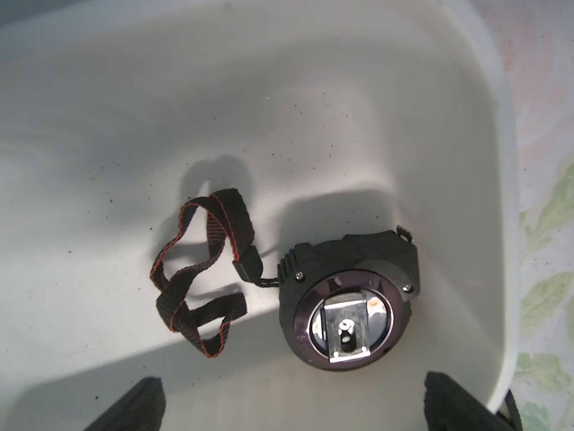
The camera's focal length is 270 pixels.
What's the spatial distance between the black tape measure at 351,301 and the storage box at 504,163? Answer in cm. Reply in plain English.
7.0 cm or so.
Less than 10 cm between the lens and the storage box at 504,163? Write 1 for yes and 0 for no.
1
Need depth of the black tape measure at 351,301 from the camera. Answer in cm. Reply in plain English.
I'd say 11.4 cm.
Tell me the distance between the camera and pixel 384,212. Answer in cm. Reply in plain English.
I'd estimate 14.2 cm.
Tell which is farther away: pixel 93,405 or pixel 402,252. Reply in plain English.
The more distant is pixel 93,405.
Can you tell how far pixel 320,345 is from the camera? Answer in cm. Reply in plain English.
That's 11.9 cm.
How far into the scene is pixel 2,149, counting from the camera? Answer in cm. Reply in plain English.
Somewhere near 11.8 cm.
